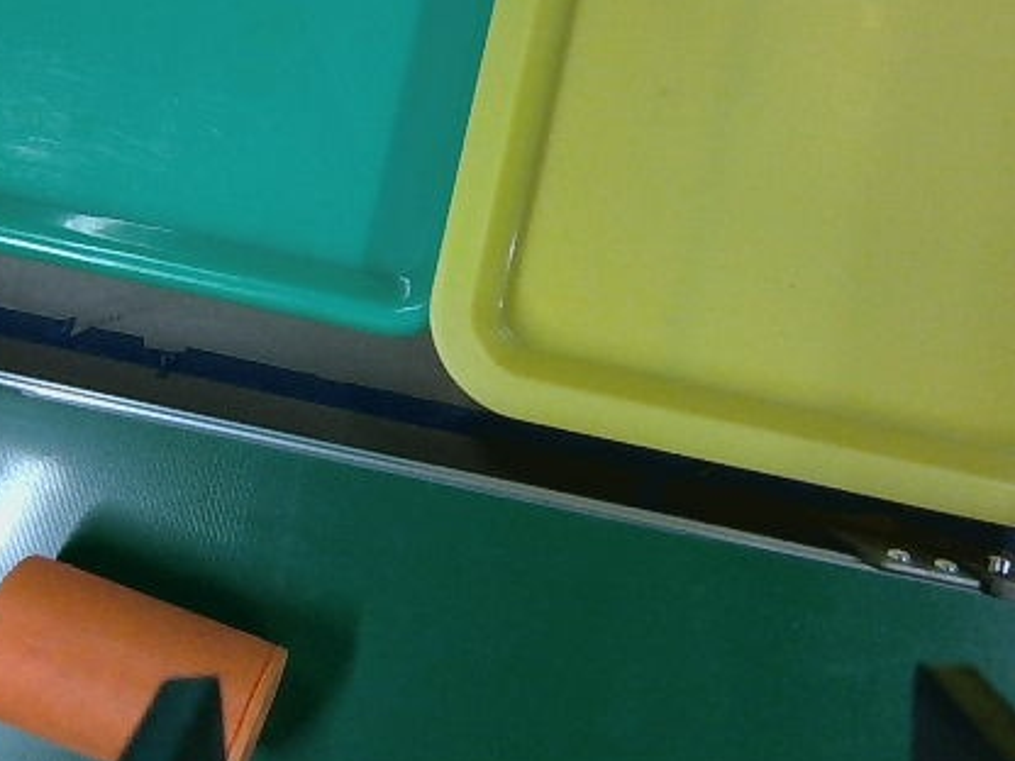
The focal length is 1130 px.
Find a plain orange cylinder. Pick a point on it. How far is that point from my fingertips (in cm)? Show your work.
Where the fingertips would meet: pixel (559, 696), depth ≈ 16.0 cm
Plain orange cylinder: pixel (67, 659), depth ≈ 31.6 cm
Ahead = object depth − fingertip depth = 31.6 − 16.0 = 15.6 cm
Right of the fingertips ≈ -12.6 cm
Down from the fingertips ≈ 4.6 cm
Distance = √(ahead² + right² + down²) = √(15.6² + (-12.6)² + 4.6²) = 20.6 cm
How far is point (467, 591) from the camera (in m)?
0.337
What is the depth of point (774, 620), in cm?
33.5
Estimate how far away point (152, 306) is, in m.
0.409
